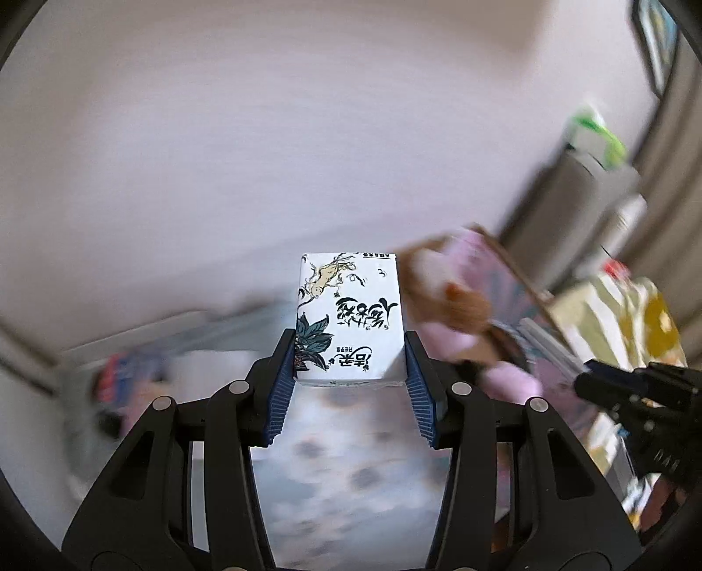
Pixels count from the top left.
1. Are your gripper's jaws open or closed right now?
Partly open, gripping something.
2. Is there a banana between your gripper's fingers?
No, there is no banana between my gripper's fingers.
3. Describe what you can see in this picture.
A black gripper holds a small white box with a plant design and dark lettering, above a blurry pale floral surface beside a white wall, with an open container of pink and brown items and another black gripper to the right.
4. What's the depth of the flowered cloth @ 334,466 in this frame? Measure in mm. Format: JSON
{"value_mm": 232}
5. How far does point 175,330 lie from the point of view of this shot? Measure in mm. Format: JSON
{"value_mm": 274}
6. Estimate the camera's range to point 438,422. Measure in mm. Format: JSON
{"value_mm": 66}
